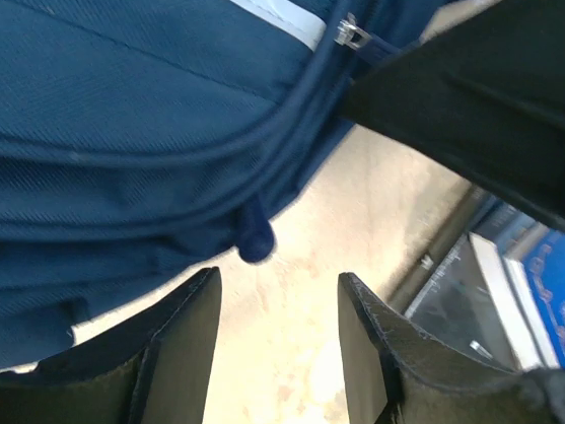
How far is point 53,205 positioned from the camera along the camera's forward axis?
125mm

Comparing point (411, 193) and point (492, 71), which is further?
point (411, 193)

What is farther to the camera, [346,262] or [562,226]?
[346,262]

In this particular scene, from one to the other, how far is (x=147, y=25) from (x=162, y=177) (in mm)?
43

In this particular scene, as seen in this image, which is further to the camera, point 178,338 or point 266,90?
point 266,90

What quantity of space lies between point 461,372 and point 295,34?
0.347 feet

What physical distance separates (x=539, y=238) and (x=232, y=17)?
0.198m

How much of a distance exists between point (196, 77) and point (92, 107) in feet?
0.096

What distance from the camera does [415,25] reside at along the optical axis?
0.180 metres

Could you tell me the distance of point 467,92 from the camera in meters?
0.120

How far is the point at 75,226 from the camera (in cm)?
13.1

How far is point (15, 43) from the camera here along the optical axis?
0.103 m

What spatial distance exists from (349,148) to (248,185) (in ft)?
0.284

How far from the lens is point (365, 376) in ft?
0.290

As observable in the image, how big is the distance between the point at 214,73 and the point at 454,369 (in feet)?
0.328

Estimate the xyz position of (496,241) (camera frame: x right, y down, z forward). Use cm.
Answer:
(11.5, 1.6, 23.0)

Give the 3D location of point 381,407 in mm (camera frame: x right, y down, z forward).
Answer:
(17, 33, 73)

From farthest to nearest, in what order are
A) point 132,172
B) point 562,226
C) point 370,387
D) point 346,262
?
point 346,262 > point 132,172 > point 562,226 > point 370,387

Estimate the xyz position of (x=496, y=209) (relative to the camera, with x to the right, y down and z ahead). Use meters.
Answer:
(0.122, -0.001, 0.244)

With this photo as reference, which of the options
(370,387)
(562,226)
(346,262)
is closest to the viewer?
(370,387)

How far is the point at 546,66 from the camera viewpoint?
0.348 ft

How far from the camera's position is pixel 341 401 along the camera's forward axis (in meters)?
0.269

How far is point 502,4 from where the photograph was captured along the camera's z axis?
10.7 cm
